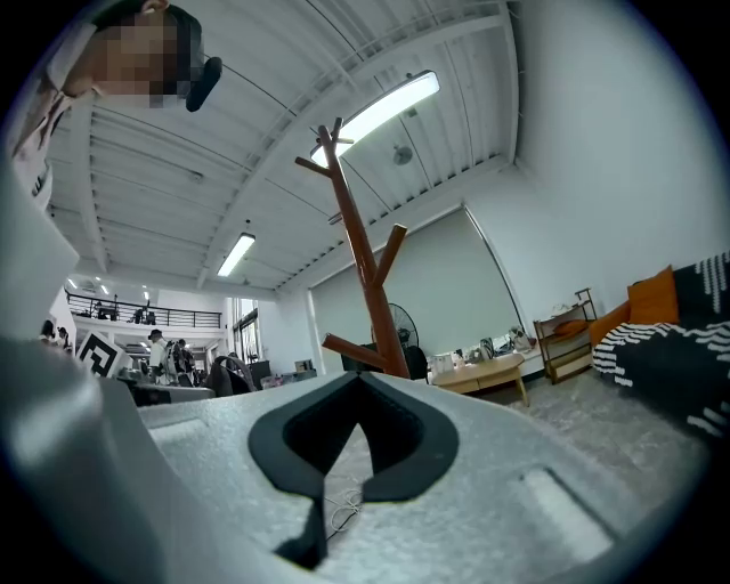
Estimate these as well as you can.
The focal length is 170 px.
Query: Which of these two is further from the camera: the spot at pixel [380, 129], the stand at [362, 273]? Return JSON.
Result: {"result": "spot at pixel [380, 129]"}
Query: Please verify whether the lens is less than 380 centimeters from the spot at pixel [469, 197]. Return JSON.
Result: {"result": true}
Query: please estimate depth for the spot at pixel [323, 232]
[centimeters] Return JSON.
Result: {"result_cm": 271.8}
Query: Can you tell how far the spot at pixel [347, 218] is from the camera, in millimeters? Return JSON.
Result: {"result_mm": 299}
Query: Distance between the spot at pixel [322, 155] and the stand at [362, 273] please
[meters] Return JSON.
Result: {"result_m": 1.466}
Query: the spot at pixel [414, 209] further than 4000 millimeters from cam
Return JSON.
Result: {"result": false}
